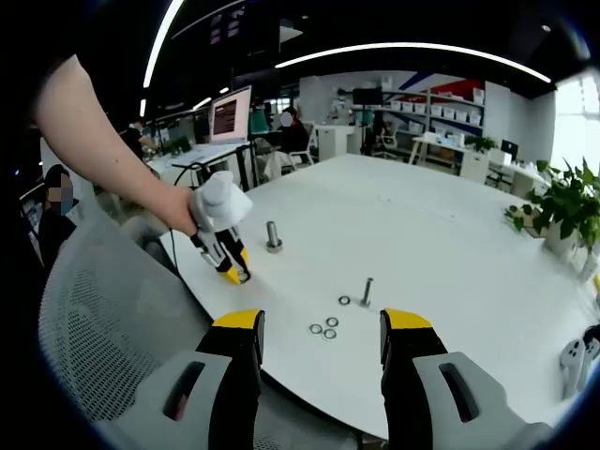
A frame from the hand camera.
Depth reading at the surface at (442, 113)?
366.1 cm
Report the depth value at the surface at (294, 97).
572.3 cm
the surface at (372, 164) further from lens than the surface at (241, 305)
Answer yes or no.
Yes
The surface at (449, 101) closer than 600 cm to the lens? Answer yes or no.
Yes
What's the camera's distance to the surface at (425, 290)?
30.3 cm
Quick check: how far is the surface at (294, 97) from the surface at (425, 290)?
701.1 cm
